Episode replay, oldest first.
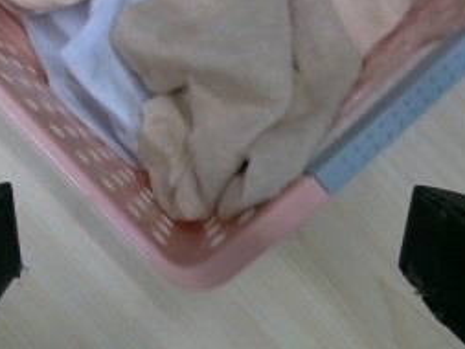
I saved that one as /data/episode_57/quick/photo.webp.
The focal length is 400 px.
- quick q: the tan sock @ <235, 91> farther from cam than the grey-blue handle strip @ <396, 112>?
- yes
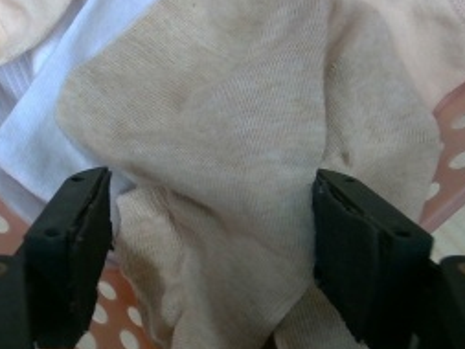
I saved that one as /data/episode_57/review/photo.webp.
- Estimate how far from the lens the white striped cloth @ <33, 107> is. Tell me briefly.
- The depth is 4.6 inches.
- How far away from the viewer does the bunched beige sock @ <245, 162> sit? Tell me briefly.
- Its depth is about 3.9 inches.
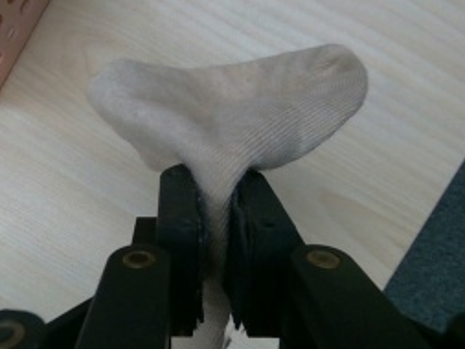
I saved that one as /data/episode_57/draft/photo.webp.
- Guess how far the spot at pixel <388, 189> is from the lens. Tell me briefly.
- Close to 9.3 inches.
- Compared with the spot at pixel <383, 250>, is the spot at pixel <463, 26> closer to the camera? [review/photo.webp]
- no
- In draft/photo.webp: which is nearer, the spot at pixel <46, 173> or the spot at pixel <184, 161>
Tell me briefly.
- I'd say the spot at pixel <184, 161>.
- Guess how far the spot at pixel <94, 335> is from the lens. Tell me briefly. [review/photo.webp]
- About 4.8 inches from the camera.
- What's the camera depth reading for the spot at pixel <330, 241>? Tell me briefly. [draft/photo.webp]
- Depth: 9.2 inches.
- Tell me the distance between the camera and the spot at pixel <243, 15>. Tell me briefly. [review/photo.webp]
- I'd say 4.8 inches.
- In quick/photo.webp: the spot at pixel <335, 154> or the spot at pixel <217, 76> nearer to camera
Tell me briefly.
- The spot at pixel <335, 154> is the nearer one.
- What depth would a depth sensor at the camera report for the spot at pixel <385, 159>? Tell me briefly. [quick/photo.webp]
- 9.5 inches, roughly.
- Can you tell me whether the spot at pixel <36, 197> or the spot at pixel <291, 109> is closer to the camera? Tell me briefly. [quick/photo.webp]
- It looks like the spot at pixel <291, 109> is nearer.
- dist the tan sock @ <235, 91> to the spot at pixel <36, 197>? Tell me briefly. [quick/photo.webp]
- Looks like 5.2 inches.
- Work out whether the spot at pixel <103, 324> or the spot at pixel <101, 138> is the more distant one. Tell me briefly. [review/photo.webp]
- It would be the spot at pixel <103, 324>.
